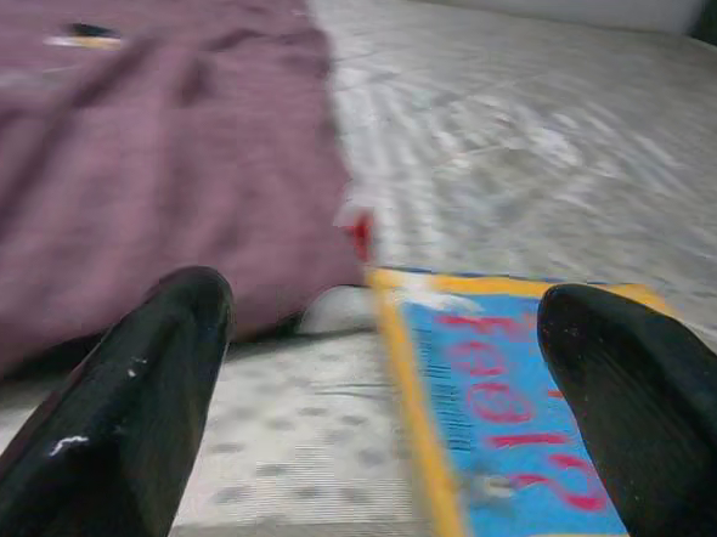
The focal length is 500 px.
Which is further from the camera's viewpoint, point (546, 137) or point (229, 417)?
point (546, 137)

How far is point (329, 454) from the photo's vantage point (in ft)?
0.625

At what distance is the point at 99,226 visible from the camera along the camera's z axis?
19.5 centimetres

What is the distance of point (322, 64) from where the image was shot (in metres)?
0.571

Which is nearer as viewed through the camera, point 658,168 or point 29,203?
point 29,203

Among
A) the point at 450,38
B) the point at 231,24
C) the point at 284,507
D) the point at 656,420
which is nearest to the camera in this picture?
the point at 656,420

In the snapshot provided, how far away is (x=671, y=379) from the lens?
0.064 m

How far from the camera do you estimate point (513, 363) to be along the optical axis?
0.759ft

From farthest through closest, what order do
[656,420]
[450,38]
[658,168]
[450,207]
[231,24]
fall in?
[450,38] > [231,24] > [658,168] > [450,207] > [656,420]

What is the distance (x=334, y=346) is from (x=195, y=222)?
0.279ft

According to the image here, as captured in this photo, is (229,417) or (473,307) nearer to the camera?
(229,417)

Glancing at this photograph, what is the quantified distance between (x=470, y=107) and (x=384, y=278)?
0.384 metres

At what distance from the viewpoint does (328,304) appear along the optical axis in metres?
0.244

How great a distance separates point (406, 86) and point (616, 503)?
590 millimetres

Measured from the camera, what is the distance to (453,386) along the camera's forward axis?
21.4cm

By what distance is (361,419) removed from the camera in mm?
204

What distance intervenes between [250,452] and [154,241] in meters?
0.092

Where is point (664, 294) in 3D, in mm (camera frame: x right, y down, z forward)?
(196, 17, 316)

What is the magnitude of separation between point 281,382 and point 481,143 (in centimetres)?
35.7

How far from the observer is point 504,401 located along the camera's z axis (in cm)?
21.1

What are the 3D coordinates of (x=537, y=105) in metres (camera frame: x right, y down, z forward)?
(0.227, -0.207, 0.625)

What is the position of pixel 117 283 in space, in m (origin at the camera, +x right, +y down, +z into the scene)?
(-0.093, 0.006, 0.190)

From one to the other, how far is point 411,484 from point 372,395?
42 millimetres
